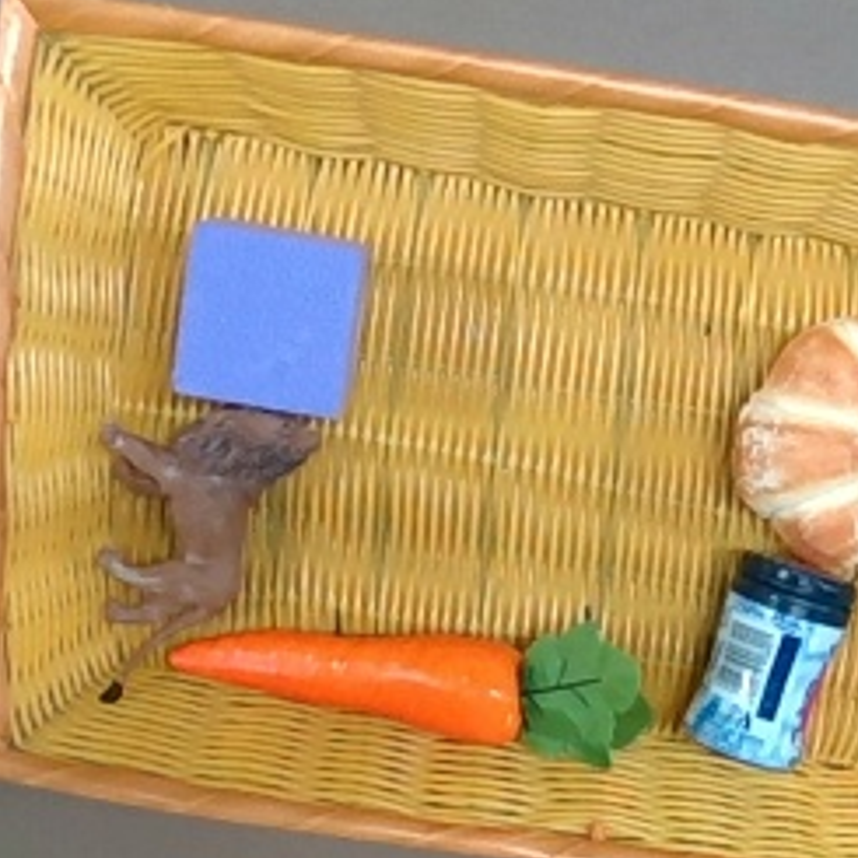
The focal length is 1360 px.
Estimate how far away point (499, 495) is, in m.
0.551
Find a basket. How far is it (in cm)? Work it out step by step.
Position in the image: (600, 246)
Opposite edges: (446, 848), (560, 72)
Apparent size = √((560 − 446)² + (848 − 72)²) = 784 px
Real size ≈ 28.5 cm
Depth = focal length × real size ÷ apparent size = 1360 × 28.5 ÷ 784 = 49.4 cm
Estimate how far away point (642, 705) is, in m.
0.546
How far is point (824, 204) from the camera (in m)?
0.513
